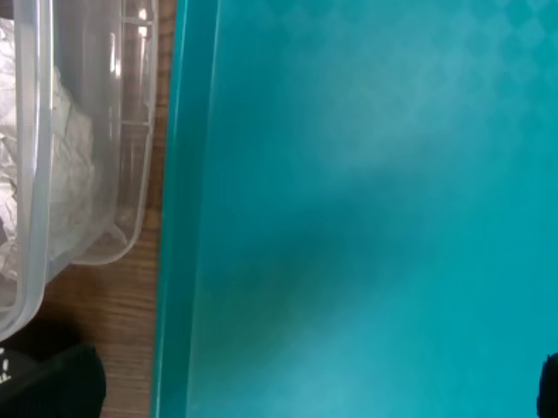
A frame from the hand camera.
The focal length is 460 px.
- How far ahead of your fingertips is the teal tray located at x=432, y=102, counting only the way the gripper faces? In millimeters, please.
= 160
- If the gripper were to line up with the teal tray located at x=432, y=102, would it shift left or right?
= right
